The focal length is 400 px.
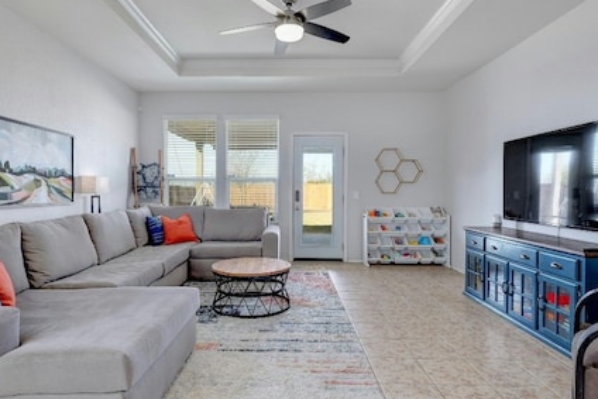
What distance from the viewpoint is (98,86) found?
4.92m

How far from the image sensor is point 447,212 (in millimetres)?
6275

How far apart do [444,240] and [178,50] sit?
467 cm

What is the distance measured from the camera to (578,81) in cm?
336

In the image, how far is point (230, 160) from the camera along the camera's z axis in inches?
254

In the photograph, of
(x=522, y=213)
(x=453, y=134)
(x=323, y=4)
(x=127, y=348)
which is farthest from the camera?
(x=453, y=134)

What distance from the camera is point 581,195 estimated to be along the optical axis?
3.17m

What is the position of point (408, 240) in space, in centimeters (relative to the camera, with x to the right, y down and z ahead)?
(167, 62, 630)

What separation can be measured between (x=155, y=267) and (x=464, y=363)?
2698mm

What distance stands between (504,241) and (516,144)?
101cm

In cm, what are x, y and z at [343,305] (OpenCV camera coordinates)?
(44, 106, 410)

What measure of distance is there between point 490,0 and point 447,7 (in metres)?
0.58

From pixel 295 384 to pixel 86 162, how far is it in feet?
12.1

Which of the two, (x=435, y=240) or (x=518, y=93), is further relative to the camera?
(x=435, y=240)

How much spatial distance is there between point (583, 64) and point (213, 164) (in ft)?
15.9

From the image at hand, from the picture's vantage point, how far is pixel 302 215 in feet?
21.4

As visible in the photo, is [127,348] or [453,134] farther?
[453,134]

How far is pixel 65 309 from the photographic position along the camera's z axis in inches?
92.5

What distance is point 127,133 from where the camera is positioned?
593cm

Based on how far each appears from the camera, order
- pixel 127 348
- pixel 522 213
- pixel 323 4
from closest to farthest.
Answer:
pixel 127 348, pixel 323 4, pixel 522 213

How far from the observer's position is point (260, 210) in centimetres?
567

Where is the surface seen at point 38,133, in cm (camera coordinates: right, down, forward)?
(-247, -63, 370)

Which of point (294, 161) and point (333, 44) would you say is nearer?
point (333, 44)
